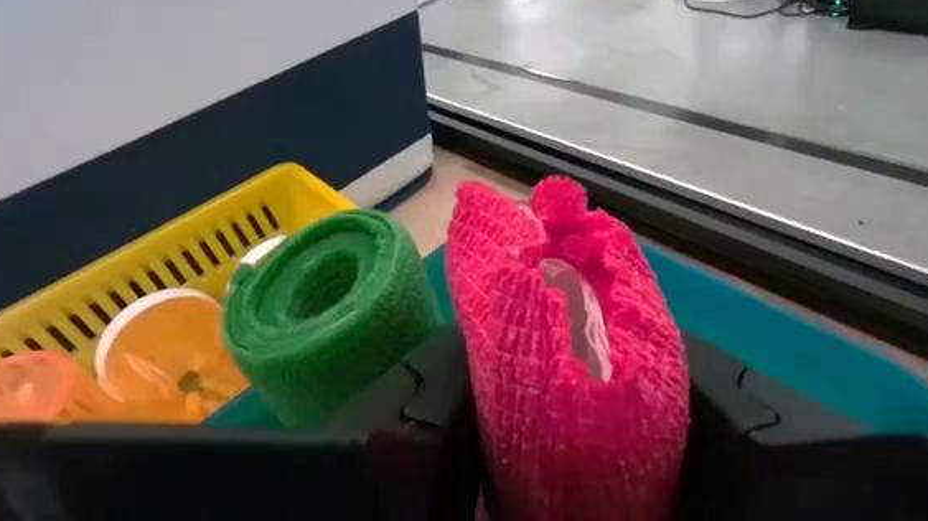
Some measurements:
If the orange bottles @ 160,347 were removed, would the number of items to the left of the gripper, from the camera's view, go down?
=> yes
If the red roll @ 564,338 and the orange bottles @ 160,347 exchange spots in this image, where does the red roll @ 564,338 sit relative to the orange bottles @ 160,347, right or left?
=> left
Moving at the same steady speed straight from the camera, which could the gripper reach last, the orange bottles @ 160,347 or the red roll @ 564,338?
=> the orange bottles
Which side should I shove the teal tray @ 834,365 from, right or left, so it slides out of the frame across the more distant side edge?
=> right
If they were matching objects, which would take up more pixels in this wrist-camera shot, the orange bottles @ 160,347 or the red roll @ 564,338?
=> the red roll
